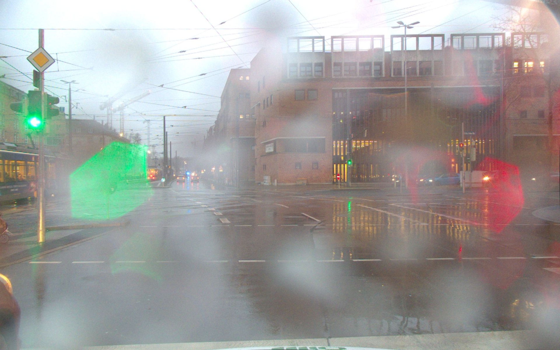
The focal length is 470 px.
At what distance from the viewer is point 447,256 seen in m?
8.98

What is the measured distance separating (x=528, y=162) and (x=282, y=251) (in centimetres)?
6605

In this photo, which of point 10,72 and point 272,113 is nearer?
point 10,72

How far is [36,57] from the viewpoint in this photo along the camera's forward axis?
10475 millimetres

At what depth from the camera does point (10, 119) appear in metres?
10.4

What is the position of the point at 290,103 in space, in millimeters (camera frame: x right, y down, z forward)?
(920, -9241, 67042)

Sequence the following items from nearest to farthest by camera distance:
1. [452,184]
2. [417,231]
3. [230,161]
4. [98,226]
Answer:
[98,226] → [417,231] → [452,184] → [230,161]

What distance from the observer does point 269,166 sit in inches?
2864

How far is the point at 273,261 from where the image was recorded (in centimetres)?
807

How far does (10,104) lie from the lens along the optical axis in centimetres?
1035

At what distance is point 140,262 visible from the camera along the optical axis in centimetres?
795

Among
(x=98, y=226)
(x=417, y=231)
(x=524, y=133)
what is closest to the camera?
(x=98, y=226)

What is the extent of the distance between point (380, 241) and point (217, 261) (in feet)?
118

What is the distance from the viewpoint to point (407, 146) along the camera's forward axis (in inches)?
1673

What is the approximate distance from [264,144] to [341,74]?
696 inches

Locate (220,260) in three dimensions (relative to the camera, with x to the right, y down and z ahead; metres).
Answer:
(-1.13, 1.48, 8.23)

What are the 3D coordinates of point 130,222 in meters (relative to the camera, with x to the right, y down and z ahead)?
(-4.74, 1.48, 14.46)

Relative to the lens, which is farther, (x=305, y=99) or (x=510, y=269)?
(x=305, y=99)

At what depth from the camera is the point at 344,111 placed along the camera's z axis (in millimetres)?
66567

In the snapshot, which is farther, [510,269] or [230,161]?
[230,161]

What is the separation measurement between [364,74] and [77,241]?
61.4 meters

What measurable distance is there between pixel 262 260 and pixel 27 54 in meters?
6.90

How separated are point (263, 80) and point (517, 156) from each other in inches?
1549
